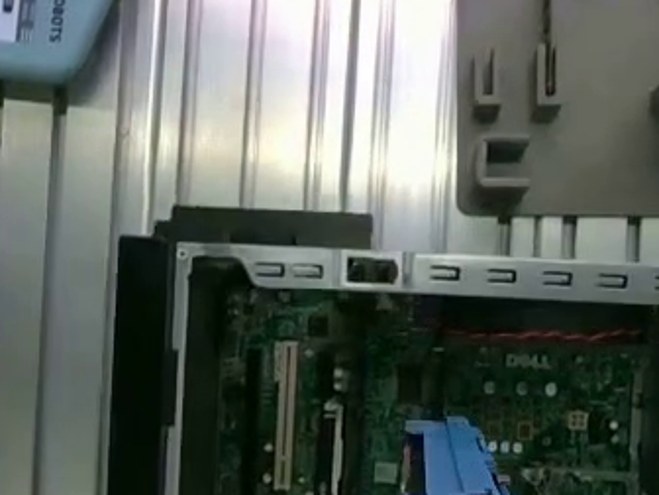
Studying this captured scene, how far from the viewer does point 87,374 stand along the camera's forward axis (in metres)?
0.494

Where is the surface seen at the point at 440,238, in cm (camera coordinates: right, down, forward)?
(6.9, -0.5, 48.0)

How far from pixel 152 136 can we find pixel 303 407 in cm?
19.5

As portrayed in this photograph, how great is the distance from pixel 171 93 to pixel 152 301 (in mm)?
226

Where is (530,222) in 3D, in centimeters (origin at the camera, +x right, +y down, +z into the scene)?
(12.4, -1.5, 47.4)

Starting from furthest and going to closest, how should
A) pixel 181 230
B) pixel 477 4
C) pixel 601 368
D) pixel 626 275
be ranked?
pixel 477 4, pixel 601 368, pixel 181 230, pixel 626 275

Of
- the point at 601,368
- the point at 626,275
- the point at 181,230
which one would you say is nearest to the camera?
the point at 626,275

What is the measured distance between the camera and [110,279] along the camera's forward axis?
0.499 m

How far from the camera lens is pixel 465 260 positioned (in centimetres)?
30.2

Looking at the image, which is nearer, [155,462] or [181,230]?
[155,462]

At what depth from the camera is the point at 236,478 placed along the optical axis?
456mm

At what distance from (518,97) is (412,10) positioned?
86 millimetres

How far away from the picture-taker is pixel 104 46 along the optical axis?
51.5 cm

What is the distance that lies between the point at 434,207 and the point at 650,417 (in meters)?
0.180

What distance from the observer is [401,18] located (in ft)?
1.631

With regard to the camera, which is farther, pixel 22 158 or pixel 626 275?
pixel 22 158

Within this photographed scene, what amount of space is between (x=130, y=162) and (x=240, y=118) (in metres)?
0.073

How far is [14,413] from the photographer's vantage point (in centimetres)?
49.6

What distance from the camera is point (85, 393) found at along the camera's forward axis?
0.493 m

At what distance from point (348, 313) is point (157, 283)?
0.166 meters

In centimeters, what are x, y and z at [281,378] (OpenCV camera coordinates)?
(-2.7, 7.5, 44.8)

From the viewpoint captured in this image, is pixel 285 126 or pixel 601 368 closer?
pixel 601 368

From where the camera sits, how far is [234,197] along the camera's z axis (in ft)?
1.628
